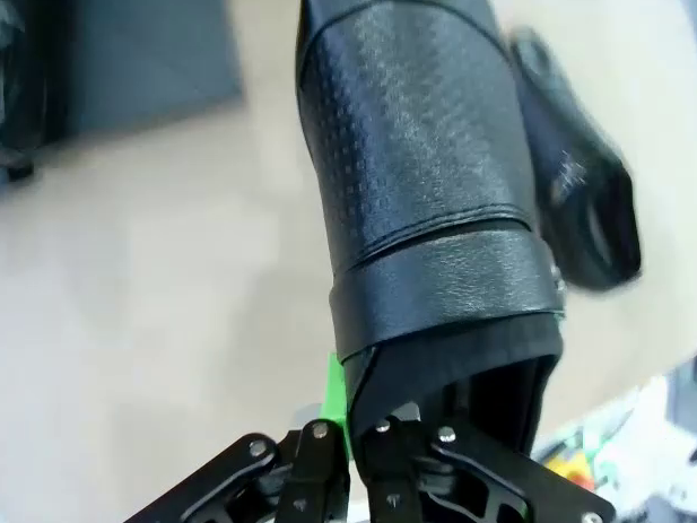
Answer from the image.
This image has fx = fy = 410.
farther object (the spot at (423, 87) | the black stand at (148, 44)): black stand at (148, 44)
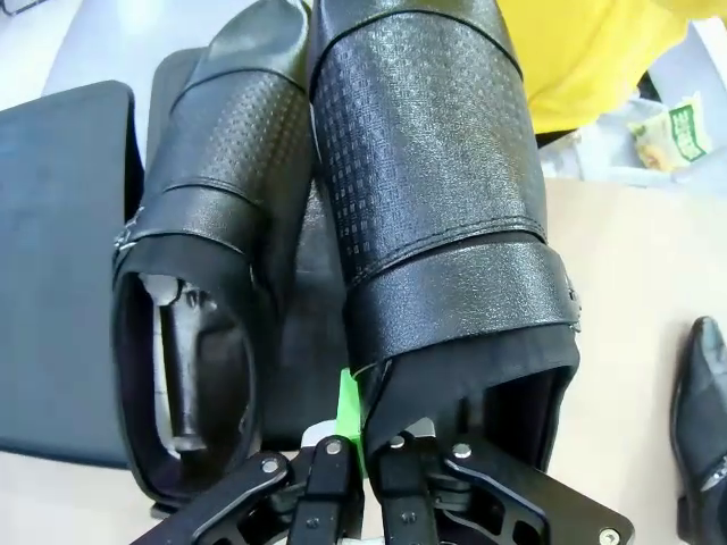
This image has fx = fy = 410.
farther object (the spot at (298, 117) | the spot at (670, 225)): spot at (670, 225)
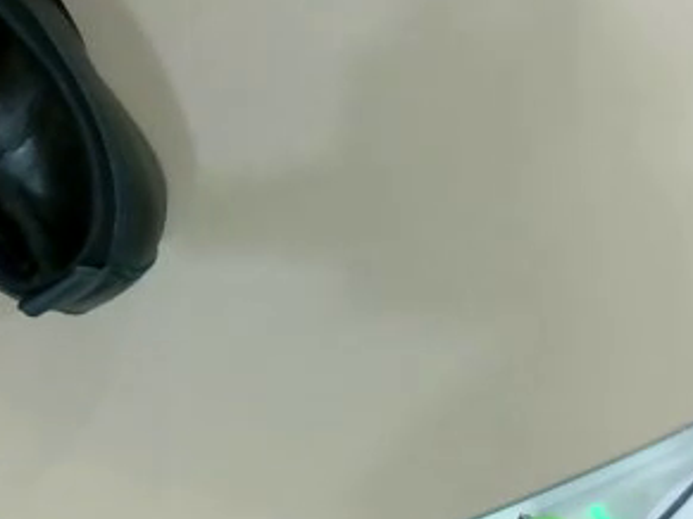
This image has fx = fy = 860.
farther object (the spot at (289, 501) | the spot at (117, 36)): spot at (289, 501)
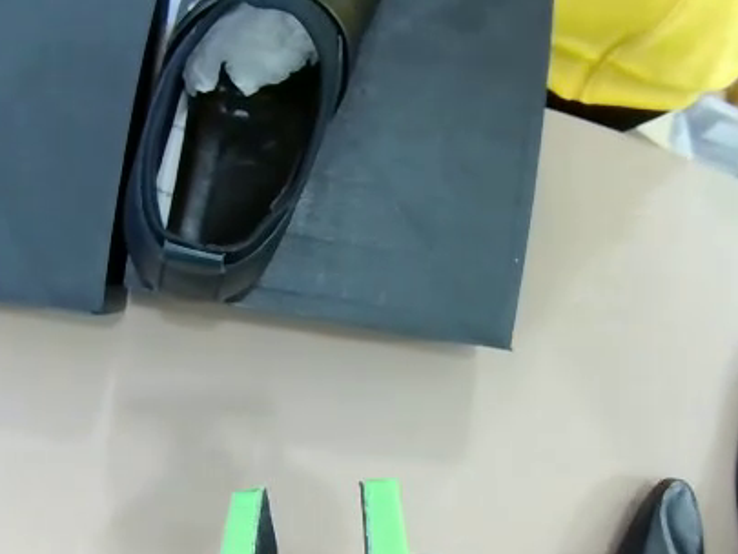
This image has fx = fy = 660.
farther object (the spot at (631, 507) | the spot at (82, 8)): spot at (631, 507)
